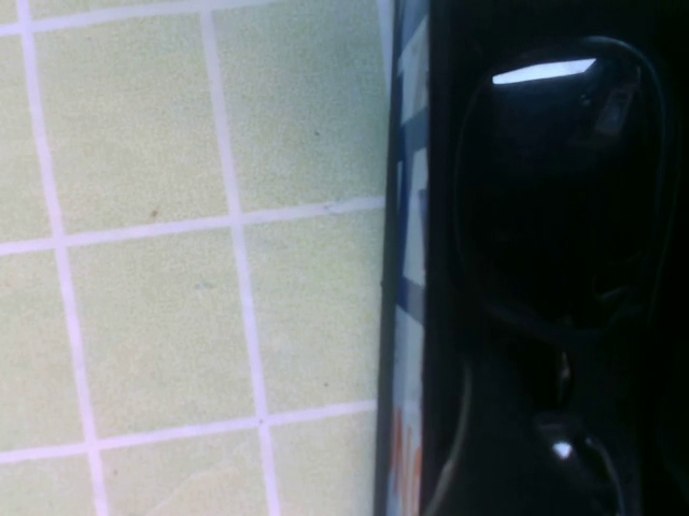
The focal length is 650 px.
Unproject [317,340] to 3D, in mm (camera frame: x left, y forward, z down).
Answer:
(6, 154, 16)

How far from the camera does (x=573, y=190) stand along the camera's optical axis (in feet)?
0.457

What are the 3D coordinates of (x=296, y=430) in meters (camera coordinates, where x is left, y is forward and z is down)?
(0.011, 0.155, 0.038)

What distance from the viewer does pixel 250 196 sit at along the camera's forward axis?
0.490 feet

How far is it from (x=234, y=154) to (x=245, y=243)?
20mm

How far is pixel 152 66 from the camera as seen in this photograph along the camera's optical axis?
0.146m

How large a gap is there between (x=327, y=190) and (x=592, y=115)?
0.059 m

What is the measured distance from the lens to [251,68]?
0.481 ft

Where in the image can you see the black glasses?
(561, 183)

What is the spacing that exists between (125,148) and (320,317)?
0.191 ft

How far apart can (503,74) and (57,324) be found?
0.371 feet

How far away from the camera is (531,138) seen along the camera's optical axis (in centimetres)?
13.8

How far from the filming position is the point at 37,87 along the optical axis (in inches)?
5.73

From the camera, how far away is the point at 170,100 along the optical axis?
14.7 centimetres

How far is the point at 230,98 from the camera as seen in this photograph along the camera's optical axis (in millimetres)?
147
